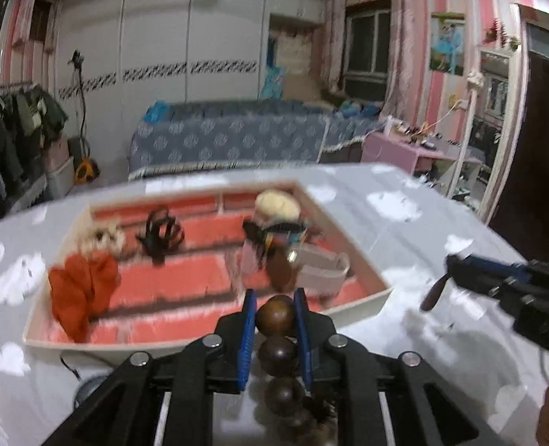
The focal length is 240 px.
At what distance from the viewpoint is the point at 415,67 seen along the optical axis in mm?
1714

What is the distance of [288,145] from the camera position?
1.53m

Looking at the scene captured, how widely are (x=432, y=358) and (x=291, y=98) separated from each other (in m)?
3.69

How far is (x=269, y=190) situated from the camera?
360 mm

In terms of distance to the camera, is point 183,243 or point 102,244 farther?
point 183,243

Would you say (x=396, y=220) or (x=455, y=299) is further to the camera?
(x=396, y=220)

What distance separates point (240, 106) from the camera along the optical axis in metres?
2.82

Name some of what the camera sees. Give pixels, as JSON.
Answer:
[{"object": "black cord bracelet", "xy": [76, 374]}]

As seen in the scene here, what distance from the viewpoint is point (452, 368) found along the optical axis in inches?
5.47

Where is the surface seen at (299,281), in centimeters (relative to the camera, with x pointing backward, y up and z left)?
(-20.4, -5.1, -2.2)

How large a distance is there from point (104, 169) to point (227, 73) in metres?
2.07

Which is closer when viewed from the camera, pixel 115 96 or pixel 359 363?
pixel 359 363

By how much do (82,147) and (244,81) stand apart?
2.31 metres

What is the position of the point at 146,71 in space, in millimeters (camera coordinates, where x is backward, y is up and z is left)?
(-2347, 1977, 1647)

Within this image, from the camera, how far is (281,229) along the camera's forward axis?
252 millimetres

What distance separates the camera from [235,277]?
0.23m

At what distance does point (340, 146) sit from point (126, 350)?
1.80 m

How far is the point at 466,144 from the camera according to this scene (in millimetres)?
1538
